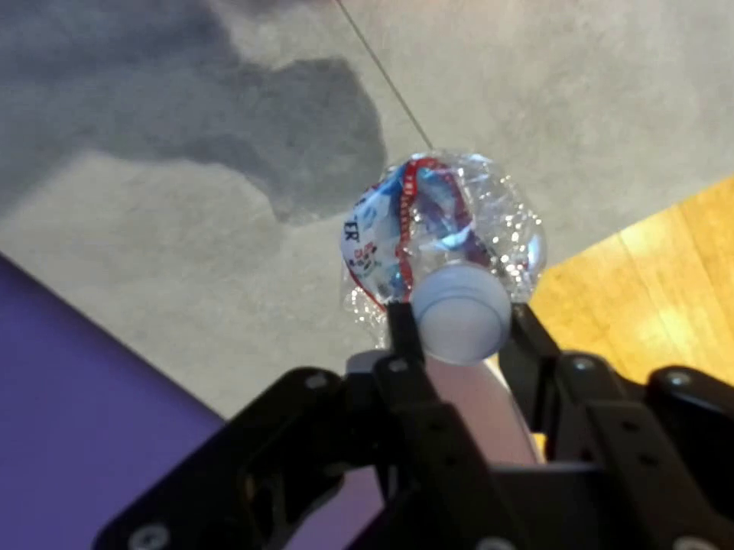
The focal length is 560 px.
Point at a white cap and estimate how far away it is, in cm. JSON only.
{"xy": [460, 296], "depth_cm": 15.7}
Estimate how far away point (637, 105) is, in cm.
27.6
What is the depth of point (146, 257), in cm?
31.0
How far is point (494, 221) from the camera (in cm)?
17.4
